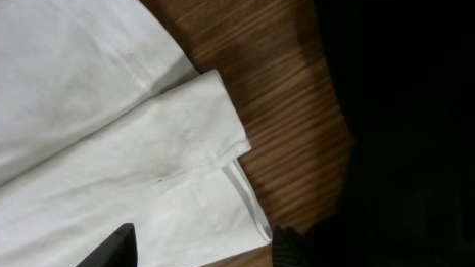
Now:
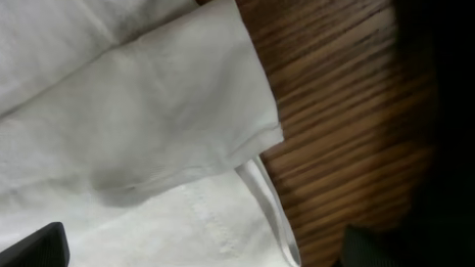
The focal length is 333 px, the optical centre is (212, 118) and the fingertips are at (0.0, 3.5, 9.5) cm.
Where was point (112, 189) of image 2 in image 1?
[147, 182]
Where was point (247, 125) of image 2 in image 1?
[228, 139]
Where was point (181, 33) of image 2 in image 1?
[189, 90]
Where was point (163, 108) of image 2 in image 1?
[179, 131]
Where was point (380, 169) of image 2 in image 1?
[320, 169]
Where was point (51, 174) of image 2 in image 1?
[108, 174]
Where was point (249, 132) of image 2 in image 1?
[229, 144]
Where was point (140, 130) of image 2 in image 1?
[165, 144]
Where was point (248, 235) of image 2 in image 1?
[234, 218]
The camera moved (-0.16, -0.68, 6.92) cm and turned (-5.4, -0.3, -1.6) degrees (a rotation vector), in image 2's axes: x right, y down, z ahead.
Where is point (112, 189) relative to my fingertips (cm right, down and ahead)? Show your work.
Same point in image 1: (147, 182)
Lens distortion: small
Without the rotation = (147, 182) rotated by (5.4, 0.3, 1.6) degrees = (148, 148)
Shift in y = 148 − 189 = -41 px
Pixels from centre = 148 − 118 = 30 px
Depth = (focal length × move down − pixels from centre × move ahead) ÷ shift = (333 × (-0.68) − 30 × 6.92) ÷ (-41) = (-226.44 − 207.6) ÷ (-41) = -434.04 ÷ (-41) = 10.6 cm
Right of the camera = (x − centre x) × depth ÷ focal length = (112 − 212) × 10.6 ÷ 333 = -3.2 cm
Down from the camera = (y − centre y) × depth ÷ focal length = (189 − 118) × 10.6 ÷ 333 = 2.3 cm
Offset = (right, down, depth) − fingertips = (-3.2, 2.3, 10.6) − (0.0, 3.5, 9.5) = (-3.2, -1.2, 1.1) cm
Between the fingers? maybe
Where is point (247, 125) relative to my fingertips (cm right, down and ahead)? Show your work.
Same point in image 1: (228, 139)
Lens distortion: small
Without the rotation = (228, 139) rotated by (5.4, 0.3, 1.6) degrees = (230, 108)
Shift in x = 230 − 247 = -17 px
Pixels from centre = 230 − 212 = 18 px
Depth = (focal length × move right − pixels from centre × move ahead) ÷ shift = (333 × (-0.16) − 18 × 6.92) ÷ (-17) = (-53.28 − 124.56) ÷ (-17) = -177.84 ÷ (-17) = 10.5 cm
Right of the camera = (x − centre x) × depth ÷ focal length = (247 − 212) × 10.5 ÷ 333 = 1.1 cm
Down from the camera = (y − centre y) × depth ÷ focal length = (125 − 118) × 10.5 ÷ 333 = 0.2 cm
Offset = (right, down, depth) − fingertips = (1.1, 0.2, 10.5) − (0.0, 3.5, 9.5) = (1.1, -3.3, 1.0) cm
Between the fingers? no
